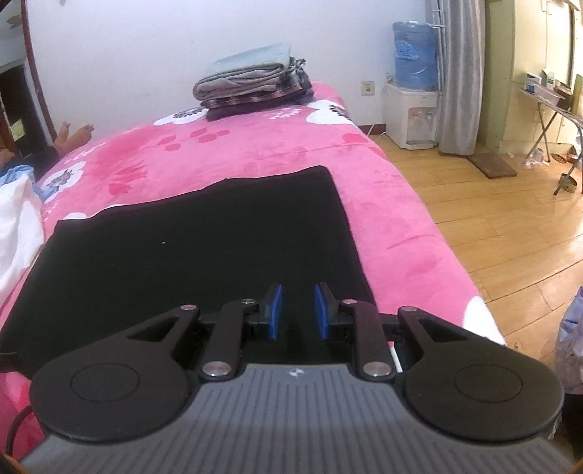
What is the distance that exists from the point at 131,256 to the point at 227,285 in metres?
0.131

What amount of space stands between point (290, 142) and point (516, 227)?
109.2cm

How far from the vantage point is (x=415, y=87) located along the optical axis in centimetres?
120.3

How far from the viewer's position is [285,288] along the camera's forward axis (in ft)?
0.664

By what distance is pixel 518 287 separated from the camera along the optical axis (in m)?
0.721

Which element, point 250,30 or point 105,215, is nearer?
point 105,215

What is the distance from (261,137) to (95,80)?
1696mm

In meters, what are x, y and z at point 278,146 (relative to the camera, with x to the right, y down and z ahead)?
(-0.028, -0.136, 0.417)

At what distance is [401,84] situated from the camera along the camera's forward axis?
4.103 ft

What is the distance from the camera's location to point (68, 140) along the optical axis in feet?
2.594

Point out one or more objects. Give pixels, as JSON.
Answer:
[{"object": "water dispenser", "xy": [413, 109]}]

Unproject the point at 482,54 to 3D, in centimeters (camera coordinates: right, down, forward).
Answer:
(90.5, -86.7, 88.8)

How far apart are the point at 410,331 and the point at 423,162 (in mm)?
1503

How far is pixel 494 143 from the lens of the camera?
125.5 cm

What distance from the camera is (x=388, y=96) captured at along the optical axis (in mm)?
1418

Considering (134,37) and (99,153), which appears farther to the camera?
(134,37)

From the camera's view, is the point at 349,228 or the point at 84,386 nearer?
the point at 84,386

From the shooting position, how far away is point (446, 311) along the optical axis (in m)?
0.174
